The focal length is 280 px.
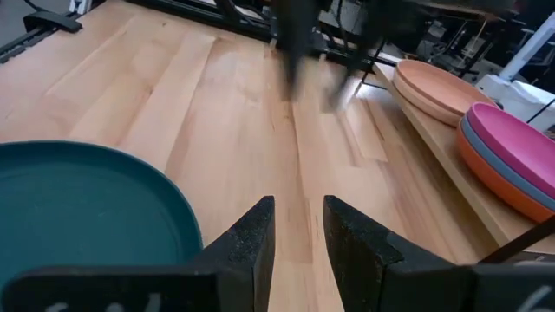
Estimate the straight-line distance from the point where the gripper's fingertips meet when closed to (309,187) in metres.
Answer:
0.192

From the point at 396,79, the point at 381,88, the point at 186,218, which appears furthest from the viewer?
the point at 381,88

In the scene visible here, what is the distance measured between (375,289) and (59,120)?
0.311 meters

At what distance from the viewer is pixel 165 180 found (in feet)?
0.737

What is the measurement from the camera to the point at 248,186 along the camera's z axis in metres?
0.275

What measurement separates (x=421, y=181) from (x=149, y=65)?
1.305 feet

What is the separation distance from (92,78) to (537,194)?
1.574 feet

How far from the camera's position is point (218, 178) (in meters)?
0.271

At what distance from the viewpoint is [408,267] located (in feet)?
0.185

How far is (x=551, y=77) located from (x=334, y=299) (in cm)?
532.6

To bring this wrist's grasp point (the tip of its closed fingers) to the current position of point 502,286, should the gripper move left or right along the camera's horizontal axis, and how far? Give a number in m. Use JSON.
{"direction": "right", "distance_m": 0.017}

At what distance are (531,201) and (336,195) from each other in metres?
0.183

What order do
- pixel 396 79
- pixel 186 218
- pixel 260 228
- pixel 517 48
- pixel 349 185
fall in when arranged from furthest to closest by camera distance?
pixel 517 48 > pixel 396 79 > pixel 349 185 > pixel 186 218 > pixel 260 228

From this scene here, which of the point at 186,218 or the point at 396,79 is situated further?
the point at 396,79

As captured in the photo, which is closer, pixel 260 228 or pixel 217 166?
pixel 260 228

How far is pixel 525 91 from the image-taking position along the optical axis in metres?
2.302

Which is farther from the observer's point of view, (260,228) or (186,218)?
(186,218)

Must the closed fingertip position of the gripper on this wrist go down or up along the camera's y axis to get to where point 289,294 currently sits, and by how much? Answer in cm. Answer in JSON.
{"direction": "down", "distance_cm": 8.4}

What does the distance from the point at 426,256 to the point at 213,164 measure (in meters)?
0.241

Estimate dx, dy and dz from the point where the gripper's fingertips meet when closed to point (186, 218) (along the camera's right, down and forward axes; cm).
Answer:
(-7.7, 2.7, 9.9)

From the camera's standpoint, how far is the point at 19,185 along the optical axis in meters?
0.203

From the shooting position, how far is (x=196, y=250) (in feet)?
0.646

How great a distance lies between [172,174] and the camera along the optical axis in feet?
0.844

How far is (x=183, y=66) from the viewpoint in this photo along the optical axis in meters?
0.404

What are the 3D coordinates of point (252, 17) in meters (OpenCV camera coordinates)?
(-0.049, -0.292, 0.583)

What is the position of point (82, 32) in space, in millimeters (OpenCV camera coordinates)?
(-270, -175, 388)

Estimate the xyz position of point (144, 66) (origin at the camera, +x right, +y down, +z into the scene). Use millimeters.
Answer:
(-177, -123, 374)
